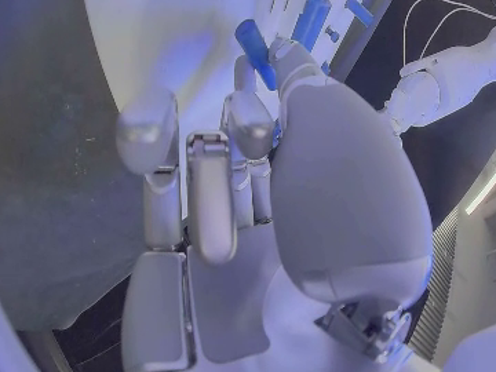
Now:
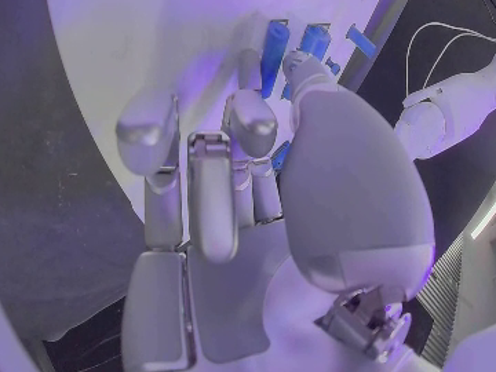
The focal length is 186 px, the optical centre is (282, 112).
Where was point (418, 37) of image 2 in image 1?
[415, 10]
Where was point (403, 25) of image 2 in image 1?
out of view
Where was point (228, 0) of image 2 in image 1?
out of view
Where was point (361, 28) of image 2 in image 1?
out of view
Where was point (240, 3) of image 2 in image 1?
out of view
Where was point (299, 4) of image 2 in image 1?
out of view
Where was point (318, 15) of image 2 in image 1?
out of view
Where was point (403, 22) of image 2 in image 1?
out of view
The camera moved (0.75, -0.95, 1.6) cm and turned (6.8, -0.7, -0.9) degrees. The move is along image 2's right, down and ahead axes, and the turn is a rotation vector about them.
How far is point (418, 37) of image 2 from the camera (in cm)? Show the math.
In image 1: (415, 10)
Lens distortion: too large to triangulate
Estimated depth ≈ 58.1 cm
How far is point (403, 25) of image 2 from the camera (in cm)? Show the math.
In image 1: out of view, so can't triangulate
Estimated depth ≈ 60.5 cm
